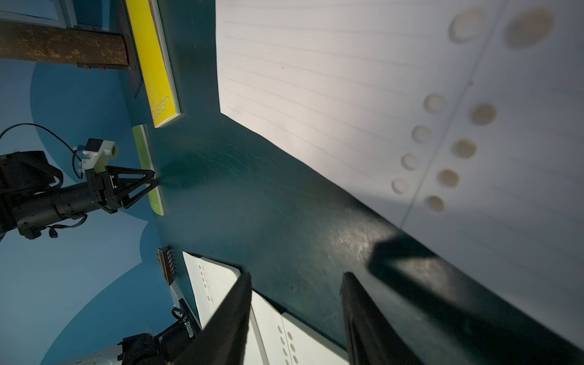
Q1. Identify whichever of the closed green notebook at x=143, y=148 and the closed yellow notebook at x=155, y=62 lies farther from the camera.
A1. the closed green notebook

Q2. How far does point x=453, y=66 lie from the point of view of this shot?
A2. 6.0 centimeters

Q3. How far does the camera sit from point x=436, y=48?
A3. 6.2 centimeters

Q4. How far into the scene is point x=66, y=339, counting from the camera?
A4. 58.7 centimeters

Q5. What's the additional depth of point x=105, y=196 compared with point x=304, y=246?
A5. 25.2 centimeters

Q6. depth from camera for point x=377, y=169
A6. 8.3 centimeters

